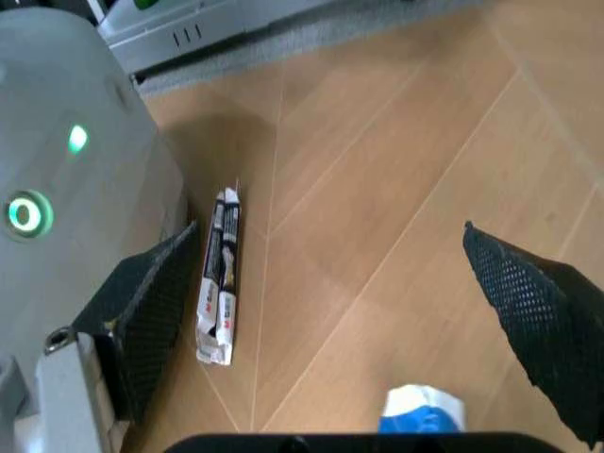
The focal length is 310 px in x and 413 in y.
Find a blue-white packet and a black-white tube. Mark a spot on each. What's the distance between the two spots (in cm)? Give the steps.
Blue-white packet: at (420, 415), depth ≈ 22.6 cm
Black-white tube: at (220, 277), depth ≈ 37.9 cm
Gap across the image ≈ 19.7 cm
Depth gap = 37.9 - 22.6 = 15.3 cm
Total distance = √(gap across the image² + depth gap²) = √(19.7² + 15.3²) = 24.9 cm
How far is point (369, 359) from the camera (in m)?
0.31
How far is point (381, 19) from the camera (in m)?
0.65
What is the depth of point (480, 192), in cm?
36.9
